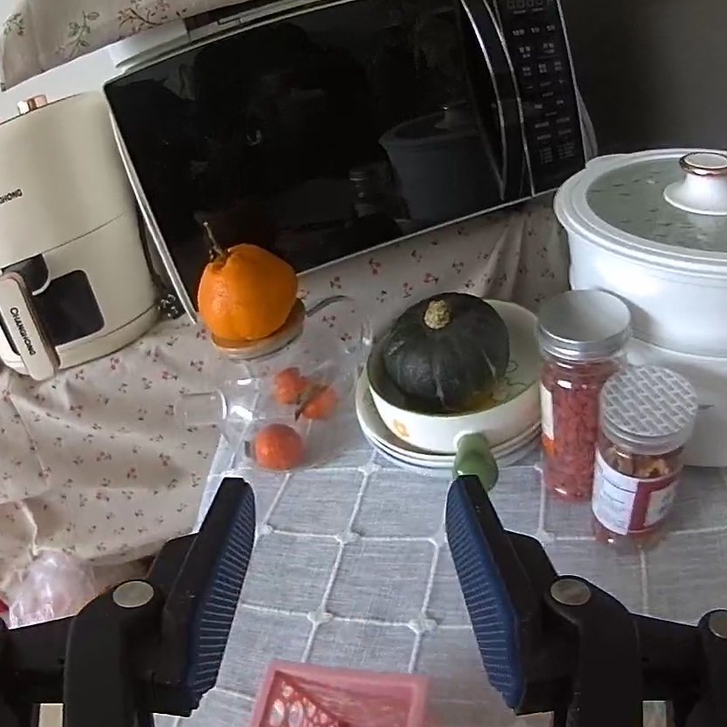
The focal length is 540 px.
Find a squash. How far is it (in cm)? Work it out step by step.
Position in the image: (444, 350)
Opposite edges: (402, 391), (491, 308)
Apparent size = sqrt((491 - 402)^2 + (391 - 308)^2) = 122 px
Physical size: about 9.3 cm
Distance from the camera = focal length * physical size / apparent size = 540 * 9.3 / 122 = 41.2 cm
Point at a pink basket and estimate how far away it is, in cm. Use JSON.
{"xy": [317, 719], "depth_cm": 24.0}
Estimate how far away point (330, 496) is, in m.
0.43
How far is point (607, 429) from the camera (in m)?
0.27
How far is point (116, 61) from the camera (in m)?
0.39
